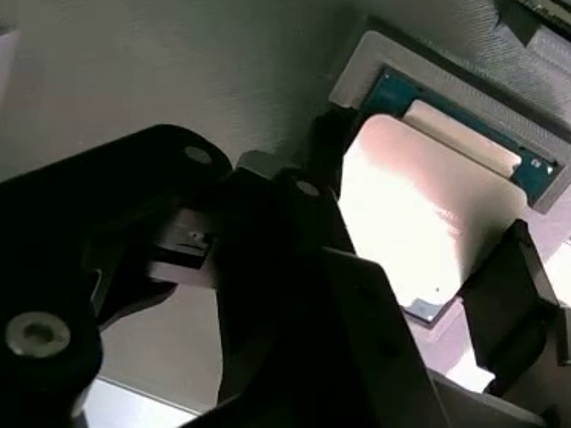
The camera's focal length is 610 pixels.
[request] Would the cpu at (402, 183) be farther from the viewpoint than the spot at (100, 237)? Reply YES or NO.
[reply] YES
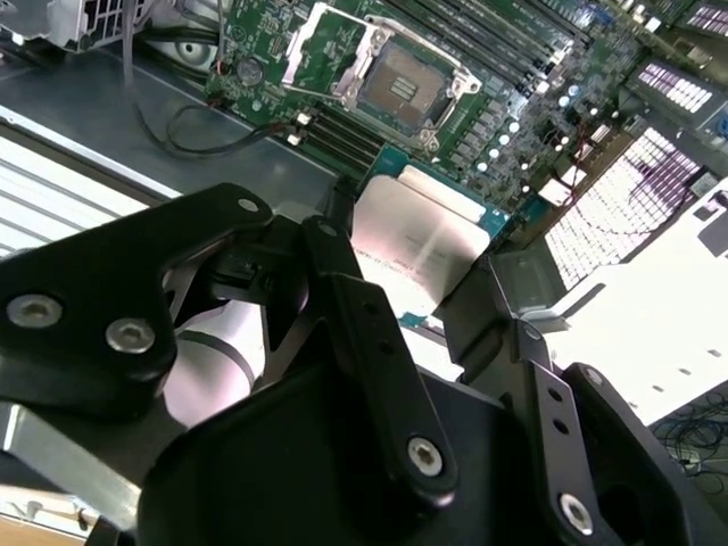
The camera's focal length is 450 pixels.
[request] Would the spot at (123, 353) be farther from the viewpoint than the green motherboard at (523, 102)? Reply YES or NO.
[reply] NO
